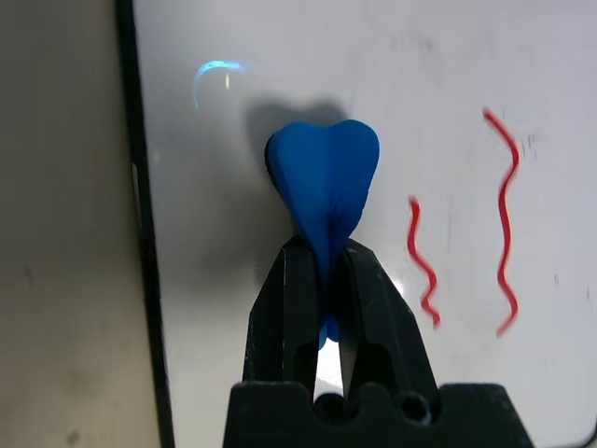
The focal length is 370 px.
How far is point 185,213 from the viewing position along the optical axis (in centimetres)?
12.7

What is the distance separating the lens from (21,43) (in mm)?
97

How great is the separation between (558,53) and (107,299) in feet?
0.620

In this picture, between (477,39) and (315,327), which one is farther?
(477,39)

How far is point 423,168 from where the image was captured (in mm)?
140

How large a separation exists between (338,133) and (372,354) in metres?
0.064

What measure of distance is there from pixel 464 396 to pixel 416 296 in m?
0.092

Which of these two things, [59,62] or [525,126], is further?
[525,126]

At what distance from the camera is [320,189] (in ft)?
0.361

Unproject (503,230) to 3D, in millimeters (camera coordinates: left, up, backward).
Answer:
(-88, -3, -153)

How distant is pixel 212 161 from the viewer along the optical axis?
0.410ft

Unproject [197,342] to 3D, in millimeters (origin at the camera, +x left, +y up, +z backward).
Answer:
(36, -44, -137)

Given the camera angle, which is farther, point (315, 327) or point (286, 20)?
point (286, 20)

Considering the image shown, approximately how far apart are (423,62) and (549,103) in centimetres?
5.8

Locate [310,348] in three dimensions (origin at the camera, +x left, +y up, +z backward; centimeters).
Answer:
(-0.4, -2.7, -7.9)

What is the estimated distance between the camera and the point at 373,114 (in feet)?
0.434

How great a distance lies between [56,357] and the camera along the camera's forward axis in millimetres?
109

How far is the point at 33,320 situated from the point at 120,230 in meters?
0.035

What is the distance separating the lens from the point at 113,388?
0.124m

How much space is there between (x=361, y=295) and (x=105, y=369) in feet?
0.296

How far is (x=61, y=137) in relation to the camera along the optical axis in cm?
10.5
